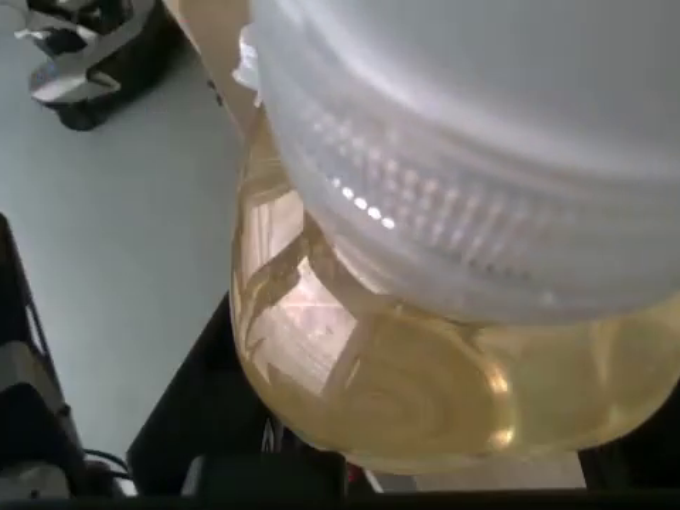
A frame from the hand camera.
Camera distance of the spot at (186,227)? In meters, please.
1.575 meters
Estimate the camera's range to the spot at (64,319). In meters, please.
1.524 meters
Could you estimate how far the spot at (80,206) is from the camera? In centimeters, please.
174.8 centimeters
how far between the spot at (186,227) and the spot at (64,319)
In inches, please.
18.6 inches
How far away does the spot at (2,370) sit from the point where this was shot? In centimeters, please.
43.6 centimeters
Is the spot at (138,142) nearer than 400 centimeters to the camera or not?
yes
